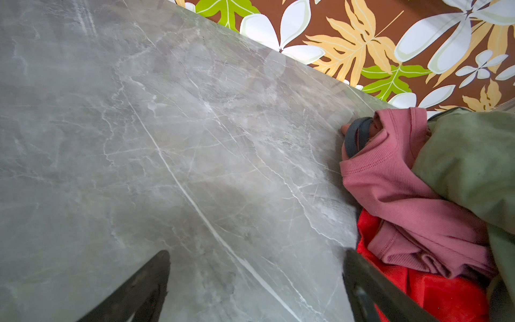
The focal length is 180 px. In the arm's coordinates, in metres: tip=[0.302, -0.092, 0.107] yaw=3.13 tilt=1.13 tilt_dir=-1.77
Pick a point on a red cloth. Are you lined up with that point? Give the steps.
Red cloth: at (453, 300)
Where the gripper would land if lowered straight down: (216, 280)
Gap right in the picture ≈ 0.257 m
Gap up in the picture ≈ -0.016 m
Picture right, in the arm's axes = (cos(yaw), sin(yaw)) = (cos(3.13), sin(3.13)) = (-1.000, 0.012)
Picture up, in the arm's axes = (-sin(yaw), cos(yaw)) = (-0.012, -1.000)
Move = gap right × picture right + gap up × picture up = 0.257 × (-1.000, 0.012) + (-0.016) × (-0.012, -1.000) = (-0.257, 0.019) m
Goal = tip + move = (0.302, -0.092) + (-0.257, 0.019) = (0.045, -0.073) m
Length of the move = √((-0.257)² + 0.019²) = 0.258 m
Lined up (within 0.02 m)? 0.258 ≥ 0.02, so no
